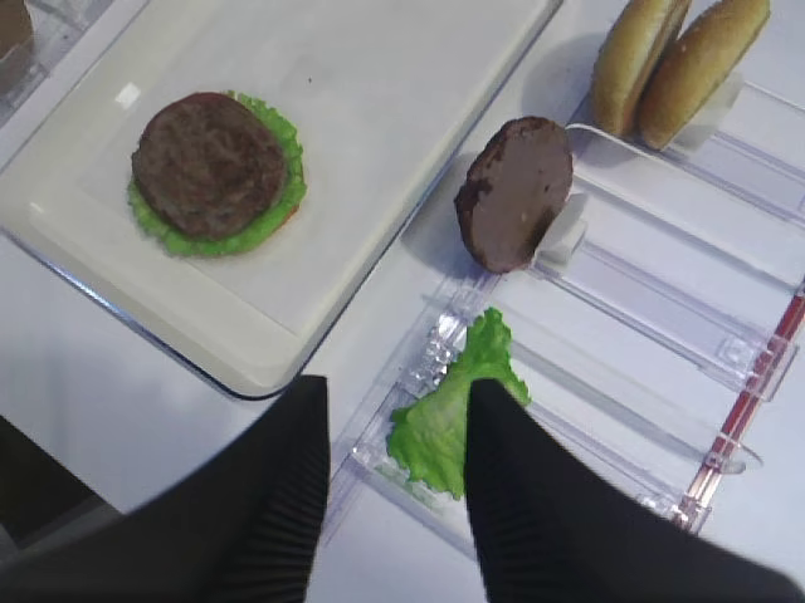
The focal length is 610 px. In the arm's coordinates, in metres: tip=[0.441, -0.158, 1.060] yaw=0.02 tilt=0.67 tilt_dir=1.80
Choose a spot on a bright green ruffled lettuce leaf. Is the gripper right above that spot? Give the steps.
Bright green ruffled lettuce leaf: pixel (449, 406)
Going straight down, the gripper lands at: (469, 440)
Gap right in the picture ≈ -0.006 m
Gap up in the picture ≈ 0.015 m
Picture right, in the arm's axes = (cos(yaw), sin(yaw)) = (cos(0.02), sin(0.02)) = (1.000, 0.020)
Picture up, in the arm's axes = (-sin(yaw), cos(yaw)) = (-0.020, 1.000)
Move = gap right × picture right + gap up × picture up = -0.006 × (1.000, 0.020) + 0.015 × (-0.020, 1.000) = (-0.006, 0.015) m
Target = tip + move = (0.441, -0.158) + (-0.006, 0.015) = (0.435, -0.143) m
Distance to move = √((-0.006)² + 0.015²) = 0.016 m
Lined up (within 0.02 m)? 0.016 < 0.02, so yes
